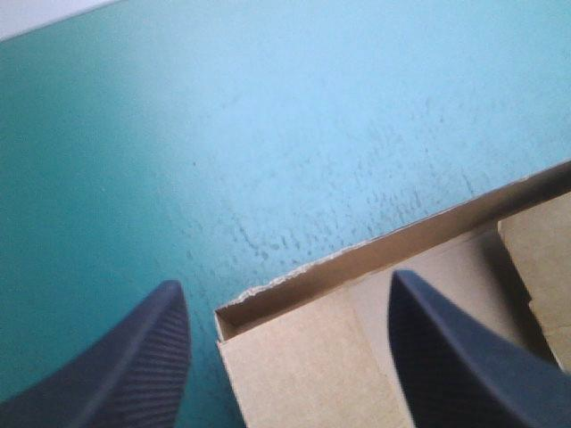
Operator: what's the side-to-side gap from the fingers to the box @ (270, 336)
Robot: left: 0.7 cm
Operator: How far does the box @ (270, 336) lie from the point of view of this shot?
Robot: about 24.5 cm
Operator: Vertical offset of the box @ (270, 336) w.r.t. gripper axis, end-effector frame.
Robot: down: 8.9 cm
